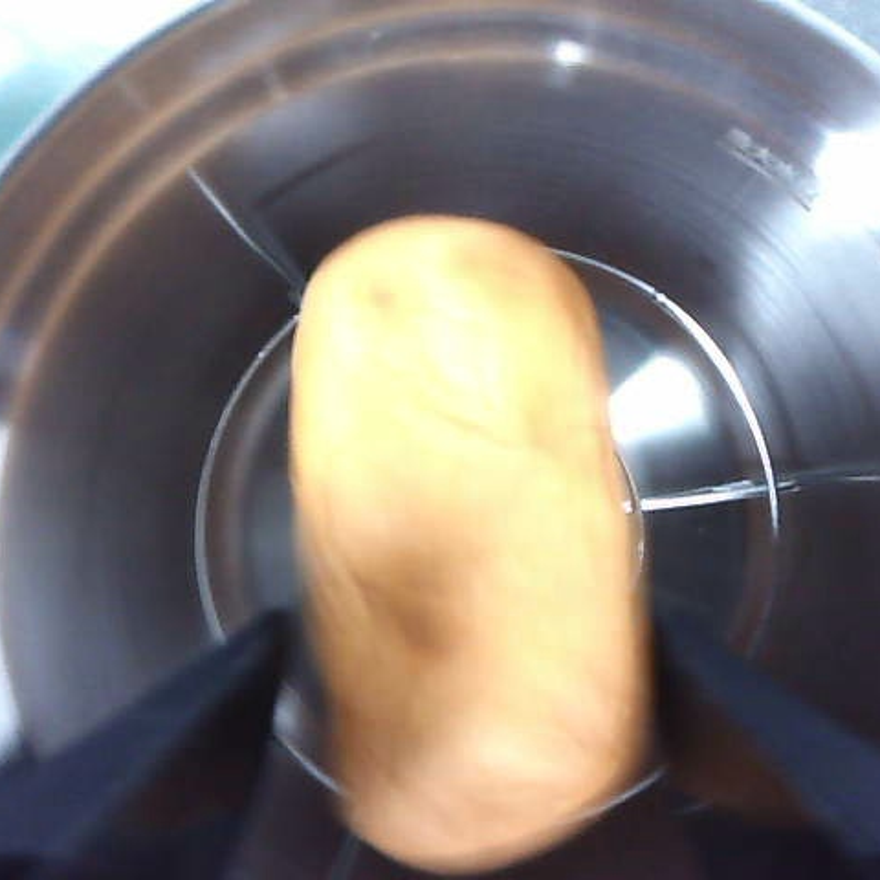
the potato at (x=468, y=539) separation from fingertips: 1.0 in.
